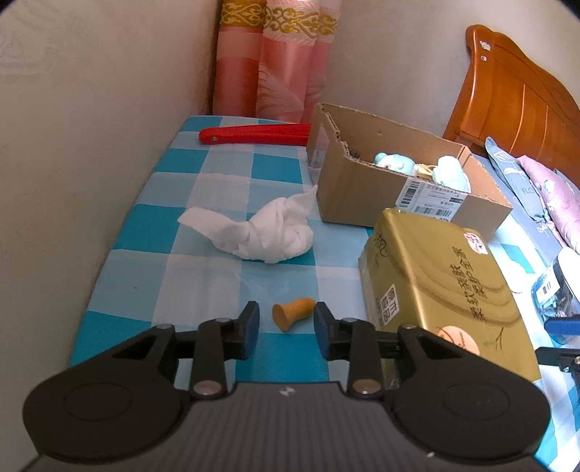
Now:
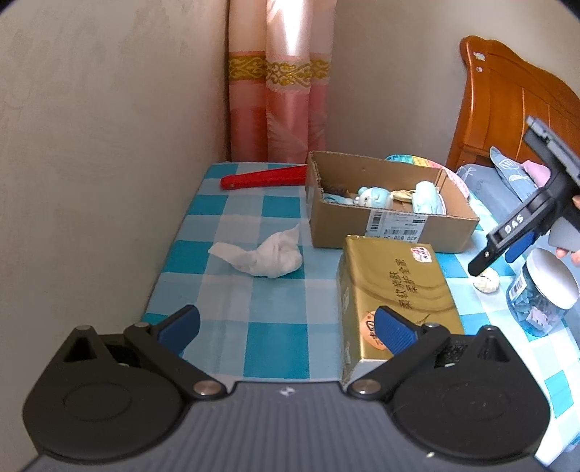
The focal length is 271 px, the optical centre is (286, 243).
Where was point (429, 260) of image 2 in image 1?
[484, 251]
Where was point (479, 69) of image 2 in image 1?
[484, 58]
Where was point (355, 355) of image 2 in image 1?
hidden
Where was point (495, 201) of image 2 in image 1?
hidden
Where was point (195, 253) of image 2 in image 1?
[160, 222]
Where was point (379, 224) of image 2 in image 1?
[412, 198]
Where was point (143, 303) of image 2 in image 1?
[82, 295]
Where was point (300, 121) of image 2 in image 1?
[299, 76]
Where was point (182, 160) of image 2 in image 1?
[153, 99]
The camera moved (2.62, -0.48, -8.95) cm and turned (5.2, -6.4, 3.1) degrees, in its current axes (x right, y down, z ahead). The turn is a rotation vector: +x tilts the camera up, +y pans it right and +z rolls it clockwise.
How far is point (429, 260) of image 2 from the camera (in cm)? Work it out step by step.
Same point in image 1: (484, 251)
Lens distortion: too large to triangulate
Estimated depth: about 22.9 cm
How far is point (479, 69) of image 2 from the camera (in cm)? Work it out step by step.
Same point in image 1: (484, 58)
Lens distortion: too large to triangulate
Estimated depth: about 73.6 cm
